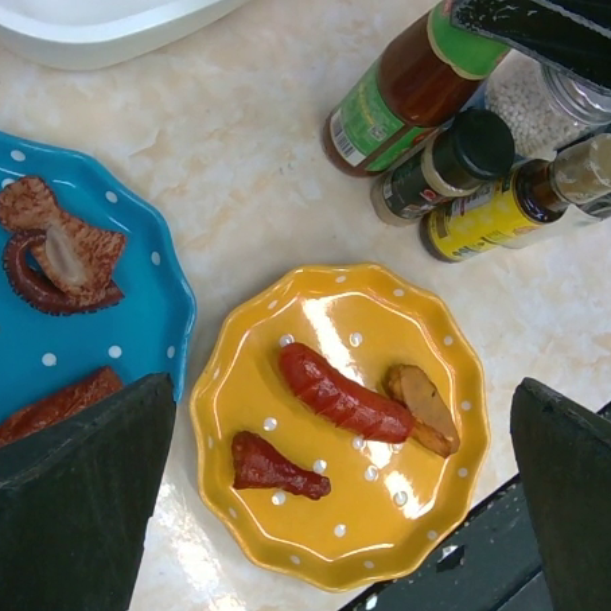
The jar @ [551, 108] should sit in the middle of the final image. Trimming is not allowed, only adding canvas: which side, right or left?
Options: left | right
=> right
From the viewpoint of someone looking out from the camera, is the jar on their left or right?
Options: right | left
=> right
